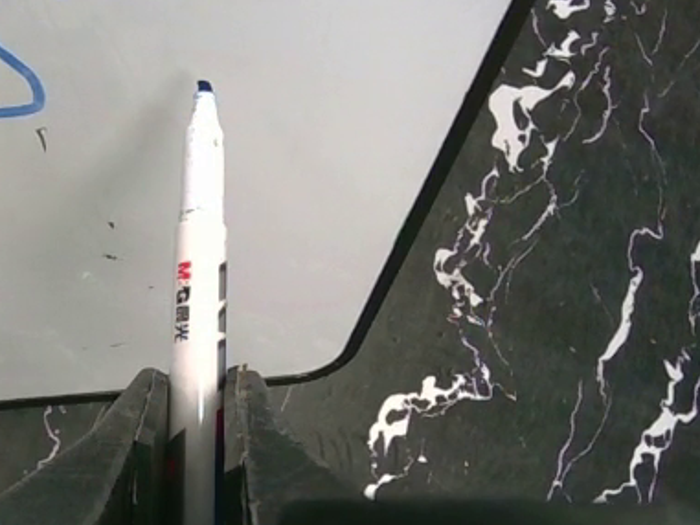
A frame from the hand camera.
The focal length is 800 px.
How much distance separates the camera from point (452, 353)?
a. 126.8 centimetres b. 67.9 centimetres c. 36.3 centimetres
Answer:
c
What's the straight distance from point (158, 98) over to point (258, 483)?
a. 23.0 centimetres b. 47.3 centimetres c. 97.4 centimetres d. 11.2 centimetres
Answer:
d
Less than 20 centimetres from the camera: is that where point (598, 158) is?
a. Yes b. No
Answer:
b
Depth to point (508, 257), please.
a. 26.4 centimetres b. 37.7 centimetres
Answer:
b
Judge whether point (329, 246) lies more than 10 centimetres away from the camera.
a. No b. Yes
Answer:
b
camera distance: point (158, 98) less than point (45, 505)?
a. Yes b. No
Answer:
b
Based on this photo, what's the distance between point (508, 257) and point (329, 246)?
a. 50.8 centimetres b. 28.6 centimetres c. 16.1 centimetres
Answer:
c
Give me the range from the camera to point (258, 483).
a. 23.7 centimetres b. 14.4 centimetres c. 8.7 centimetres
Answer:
c
